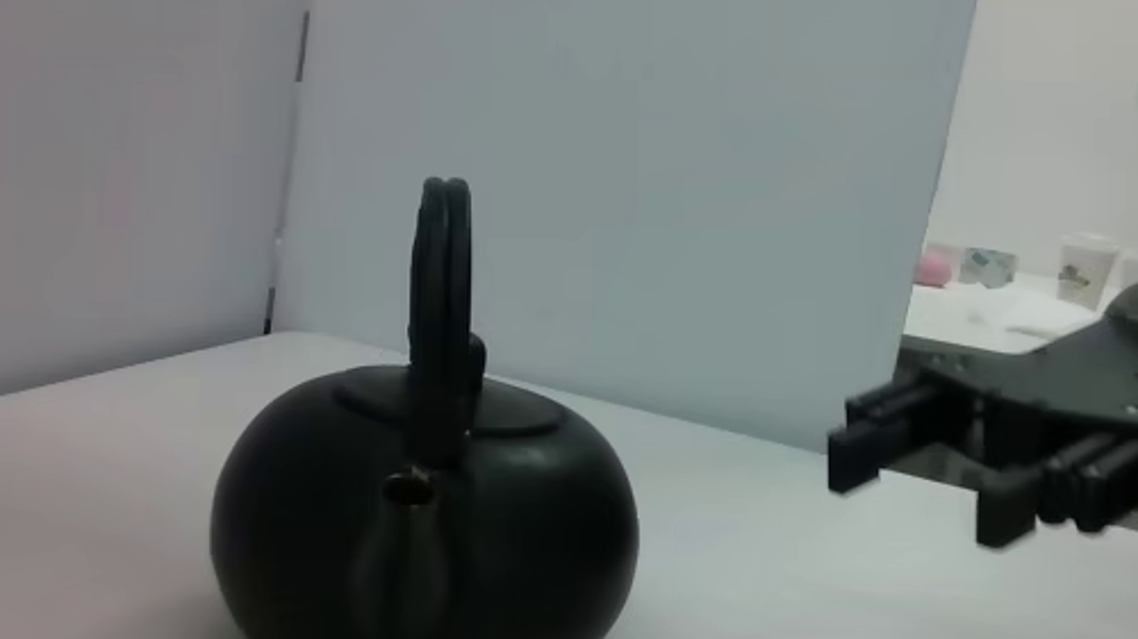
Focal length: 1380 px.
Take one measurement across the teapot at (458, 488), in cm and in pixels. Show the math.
Physical size ≈ 12.0 cm
Edges: (309, 380), (622, 607)
Apparent size = sqrt((622 - 309)^2 + (607 - 380)^2) = 387 px
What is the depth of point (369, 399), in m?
0.42
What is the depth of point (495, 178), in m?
0.85
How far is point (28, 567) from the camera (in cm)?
47.3
